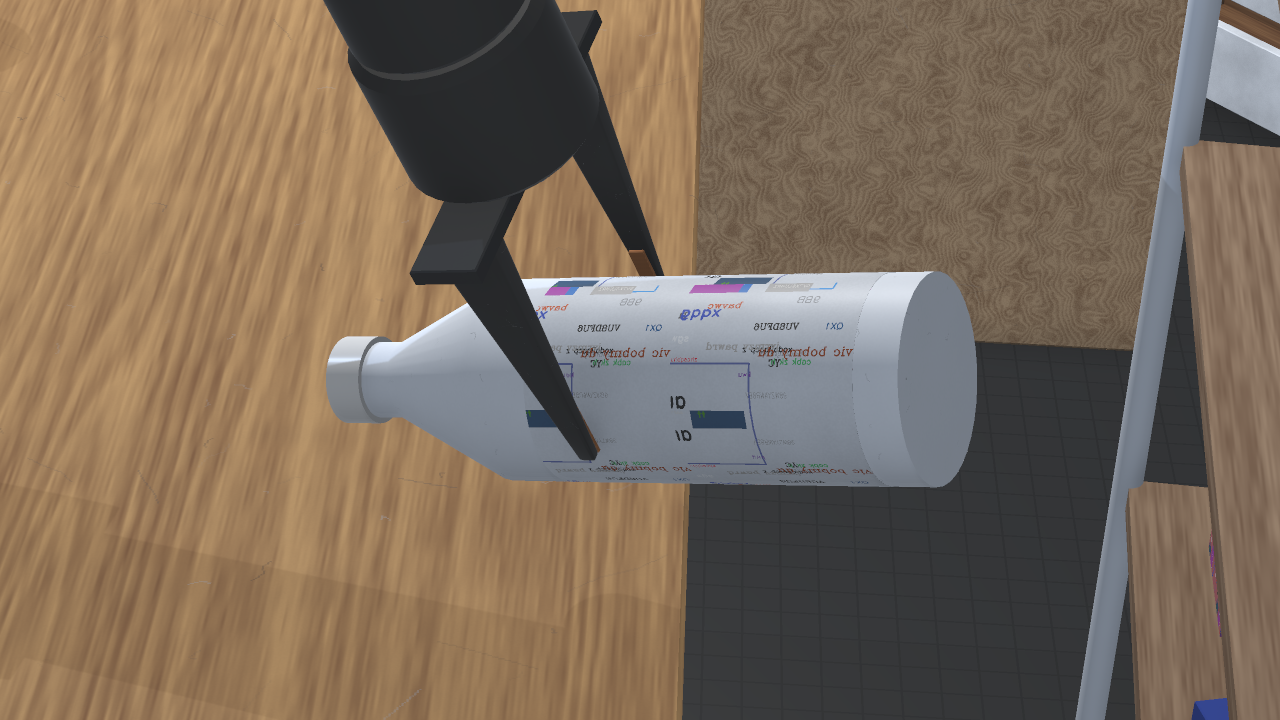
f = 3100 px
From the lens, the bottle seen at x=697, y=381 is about 0.97 m away.
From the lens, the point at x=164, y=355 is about 1.23 m away.
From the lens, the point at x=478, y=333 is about 1.01 m away.
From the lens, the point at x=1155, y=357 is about 1.98 m away.
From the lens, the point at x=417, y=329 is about 1.25 m away.
